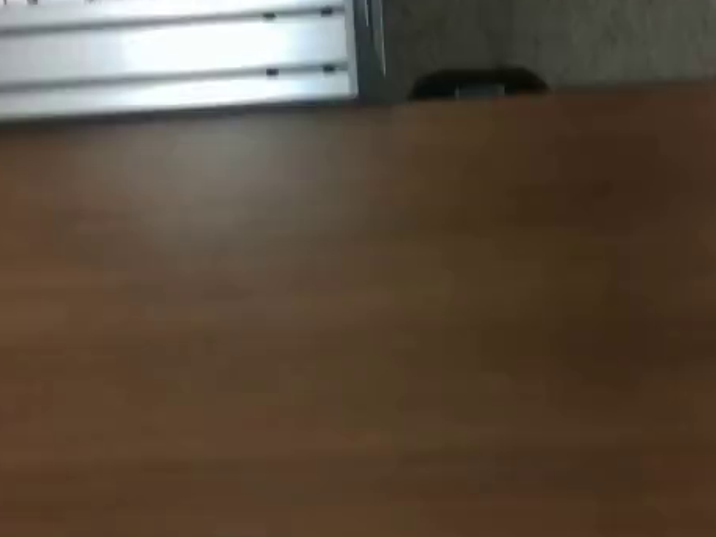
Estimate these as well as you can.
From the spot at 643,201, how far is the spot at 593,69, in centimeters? About 77 centimeters.
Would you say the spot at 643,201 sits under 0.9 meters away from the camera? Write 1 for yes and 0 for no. 1
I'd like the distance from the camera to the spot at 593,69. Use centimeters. About 127 centimeters.
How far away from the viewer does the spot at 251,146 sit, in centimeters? About 55 centimeters.
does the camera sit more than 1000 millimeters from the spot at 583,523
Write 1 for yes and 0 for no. 0
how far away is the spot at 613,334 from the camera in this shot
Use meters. About 0.55 meters.
